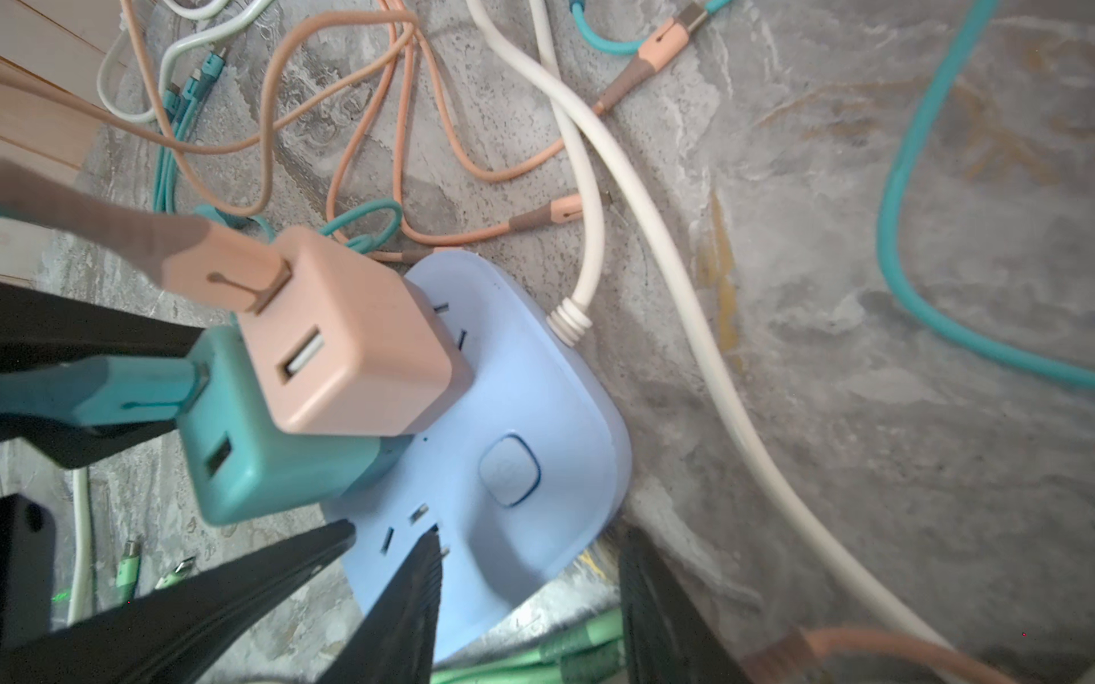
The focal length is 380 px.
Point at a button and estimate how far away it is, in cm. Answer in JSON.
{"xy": [507, 466], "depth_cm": 10.3}
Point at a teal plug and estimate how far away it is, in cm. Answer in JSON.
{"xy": [260, 471], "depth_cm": 7.8}
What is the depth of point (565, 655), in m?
0.115
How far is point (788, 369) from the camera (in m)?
0.107
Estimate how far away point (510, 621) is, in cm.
12.8
